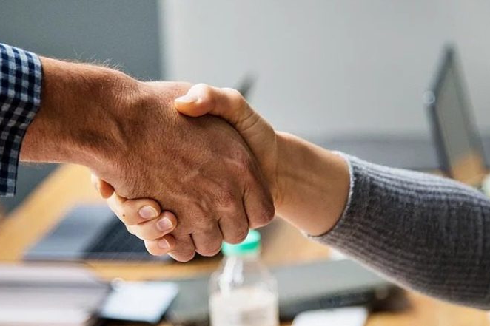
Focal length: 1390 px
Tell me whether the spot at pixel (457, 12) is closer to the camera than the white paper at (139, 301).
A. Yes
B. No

B

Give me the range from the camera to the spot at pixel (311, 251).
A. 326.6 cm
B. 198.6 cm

B

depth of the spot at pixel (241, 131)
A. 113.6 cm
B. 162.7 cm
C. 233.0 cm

B

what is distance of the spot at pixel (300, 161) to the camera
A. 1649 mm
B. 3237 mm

A

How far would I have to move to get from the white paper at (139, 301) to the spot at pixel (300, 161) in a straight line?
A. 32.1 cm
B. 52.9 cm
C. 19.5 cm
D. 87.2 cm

A

